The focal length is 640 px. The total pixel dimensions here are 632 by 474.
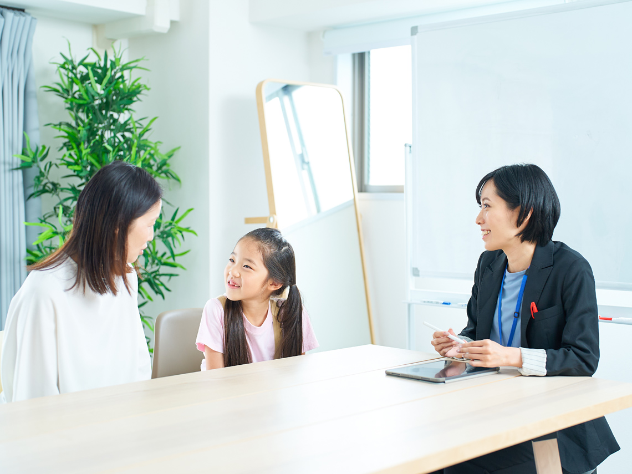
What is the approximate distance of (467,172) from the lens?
2702 millimetres

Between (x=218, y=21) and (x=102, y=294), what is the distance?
2199mm

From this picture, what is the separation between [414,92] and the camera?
2.87m

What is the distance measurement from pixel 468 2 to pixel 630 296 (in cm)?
156

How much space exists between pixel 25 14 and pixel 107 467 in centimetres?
298

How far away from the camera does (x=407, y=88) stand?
359 centimetres

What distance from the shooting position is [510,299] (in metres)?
1.80

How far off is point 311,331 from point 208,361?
345 millimetres

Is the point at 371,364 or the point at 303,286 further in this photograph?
the point at 303,286

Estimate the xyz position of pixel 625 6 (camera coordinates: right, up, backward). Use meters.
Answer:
(1.12, 0.83, -2.29)

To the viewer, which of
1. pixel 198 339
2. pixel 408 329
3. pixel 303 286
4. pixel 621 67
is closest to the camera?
pixel 198 339

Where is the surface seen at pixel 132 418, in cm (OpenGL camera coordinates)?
(-34, -34, -120)

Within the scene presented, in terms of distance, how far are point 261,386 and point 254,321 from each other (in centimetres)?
53

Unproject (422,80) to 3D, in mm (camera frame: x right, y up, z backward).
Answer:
(480, 705, -2852)

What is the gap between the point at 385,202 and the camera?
3582 mm

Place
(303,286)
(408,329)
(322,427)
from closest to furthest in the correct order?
(322,427), (408,329), (303,286)

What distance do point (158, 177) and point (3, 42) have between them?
100 centimetres

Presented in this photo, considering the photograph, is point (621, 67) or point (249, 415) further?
point (621, 67)

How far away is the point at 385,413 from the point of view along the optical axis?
122cm

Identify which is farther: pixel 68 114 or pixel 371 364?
pixel 68 114

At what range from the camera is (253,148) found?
143 inches

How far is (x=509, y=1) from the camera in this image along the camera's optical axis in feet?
9.98

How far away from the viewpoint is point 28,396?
1.51 metres
